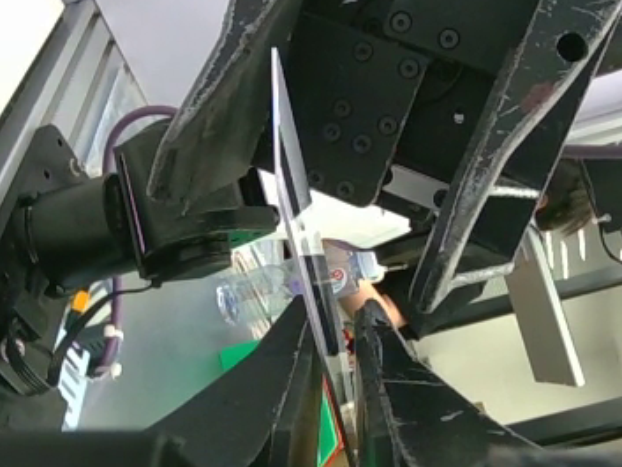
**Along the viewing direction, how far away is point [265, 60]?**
About 17.1 centimeters from the camera.

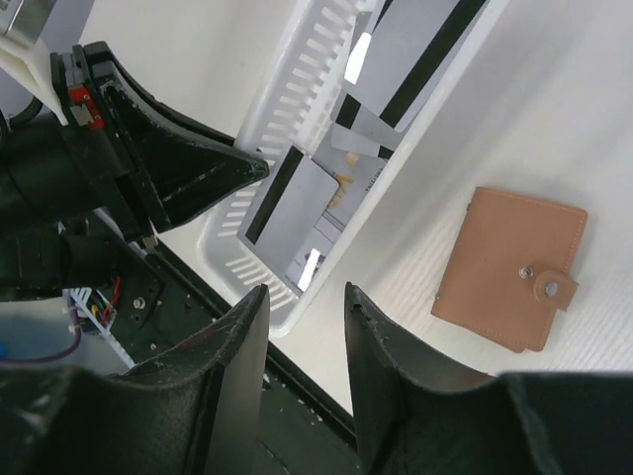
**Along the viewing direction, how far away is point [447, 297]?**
About 29.0 centimeters from the camera.

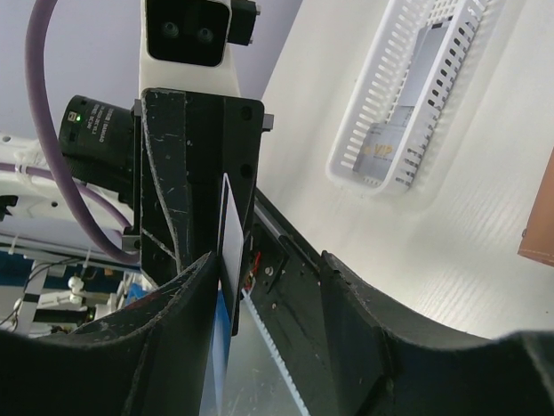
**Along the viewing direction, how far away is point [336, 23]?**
About 55.3 centimeters from the camera.

